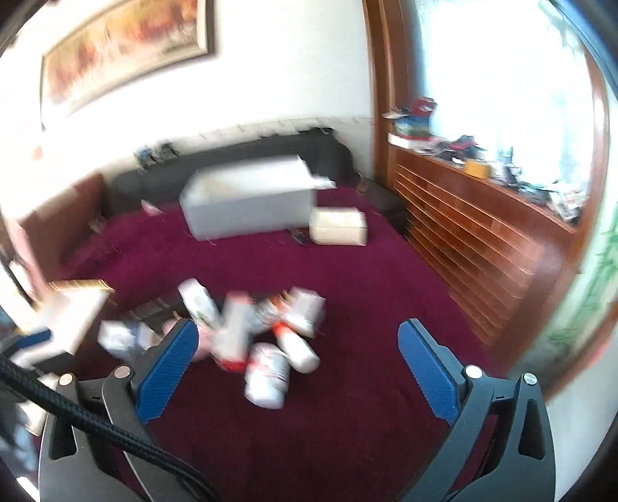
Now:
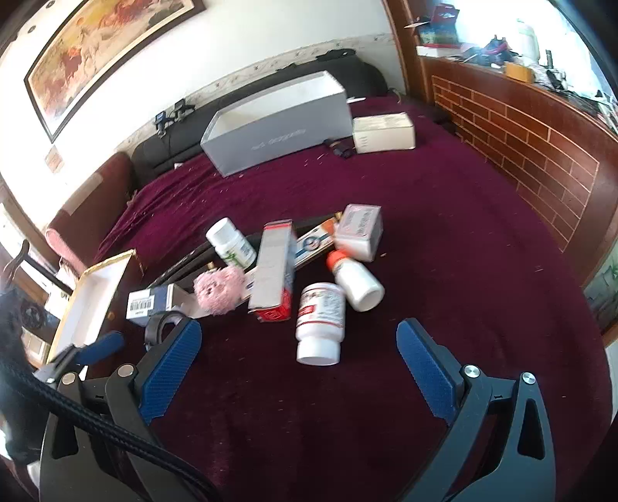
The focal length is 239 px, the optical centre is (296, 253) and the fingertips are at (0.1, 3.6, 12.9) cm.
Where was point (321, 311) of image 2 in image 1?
[273, 369]
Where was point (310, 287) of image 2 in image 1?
[264, 351]
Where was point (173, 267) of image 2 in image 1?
[144, 307]
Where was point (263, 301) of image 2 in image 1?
[227, 356]
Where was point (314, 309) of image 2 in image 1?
[267, 367]
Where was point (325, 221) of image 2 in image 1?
[279, 301]
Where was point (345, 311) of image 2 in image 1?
[290, 371]
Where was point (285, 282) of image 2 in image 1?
[245, 344]
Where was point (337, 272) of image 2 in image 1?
[284, 342]
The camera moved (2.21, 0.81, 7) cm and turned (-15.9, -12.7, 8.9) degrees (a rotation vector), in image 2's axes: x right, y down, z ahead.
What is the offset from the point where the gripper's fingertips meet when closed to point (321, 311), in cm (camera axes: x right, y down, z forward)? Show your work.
Match in image 1: (273, 369)
Lens distortion: too large to triangulate
Estimated depth ≈ 17.0 cm
Right of the camera = (x - centre x) × depth / focal length = (321 - 296) × 17.0 / 239 = 1.8 cm
Down from the camera = (y - centre y) × depth / focal length = (311 - 253) × 17.0 / 239 = 4.1 cm
From the fingertips = (right, down, depth) - fingertips = (1.8, 4.1, 17.0) - (0.1, 3.6, 12.9) = (1.7, 0.5, 4.1) cm
If I closed now, would that point be between the fingertips? no
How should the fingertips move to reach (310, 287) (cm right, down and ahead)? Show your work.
Match in image 1: (264, 351)
Lens distortion: too large to triangulate
Estimated depth ≈ 18.7 cm
Right of the camera = (x - centre x) × depth / focal length = (310 - 296) × 18.7 / 239 = 1.1 cm
Down from the camera = (y - centre y) × depth / focal length = (287 - 253) × 18.7 / 239 = 2.7 cm
From the fingertips = (right, down, depth) - fingertips = (1.1, 2.7, 18.7) - (0.1, 3.6, 12.9) = (1.0, -0.9, 5.8) cm
If I closed now, would that point be between the fingertips? no
